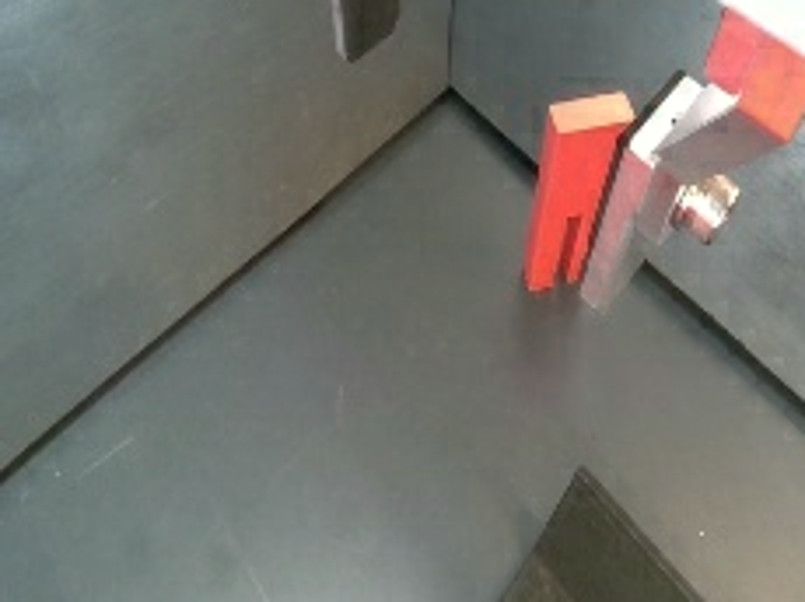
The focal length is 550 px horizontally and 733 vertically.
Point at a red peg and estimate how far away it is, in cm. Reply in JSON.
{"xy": [572, 190], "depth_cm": 28.5}
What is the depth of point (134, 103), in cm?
30.2
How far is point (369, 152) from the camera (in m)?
0.378
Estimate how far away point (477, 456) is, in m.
0.290
